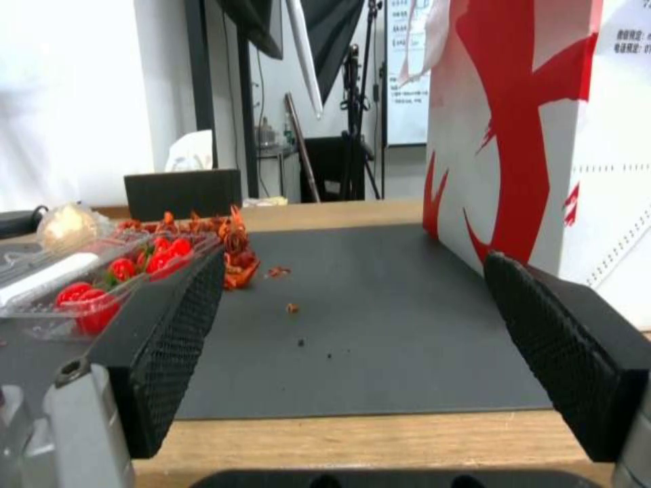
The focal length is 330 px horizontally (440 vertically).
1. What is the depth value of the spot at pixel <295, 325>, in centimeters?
29.4 centimeters
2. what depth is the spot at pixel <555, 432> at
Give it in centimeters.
17.5 centimeters
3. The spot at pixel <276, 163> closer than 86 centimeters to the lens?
no
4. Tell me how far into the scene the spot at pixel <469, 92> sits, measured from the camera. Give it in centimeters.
34.7 centimeters
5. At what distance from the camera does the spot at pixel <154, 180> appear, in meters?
0.708 meters
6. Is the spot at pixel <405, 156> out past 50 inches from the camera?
yes
